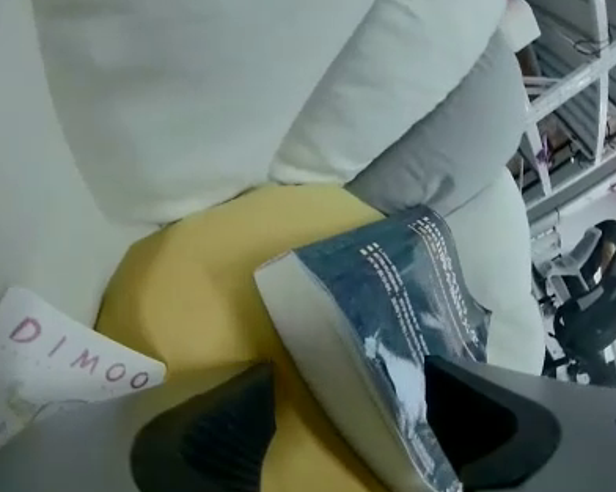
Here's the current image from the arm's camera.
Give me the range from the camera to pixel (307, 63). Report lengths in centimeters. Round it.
Close to 11 centimeters.
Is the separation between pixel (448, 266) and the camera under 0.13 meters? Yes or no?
no
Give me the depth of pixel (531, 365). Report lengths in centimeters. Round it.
It's 22 centimeters away.
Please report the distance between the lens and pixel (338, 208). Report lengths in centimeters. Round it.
21 centimeters or so.
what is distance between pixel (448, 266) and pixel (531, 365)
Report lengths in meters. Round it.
About 0.22 meters apart.
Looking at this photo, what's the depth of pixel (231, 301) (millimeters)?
I'd say 113 millimeters.
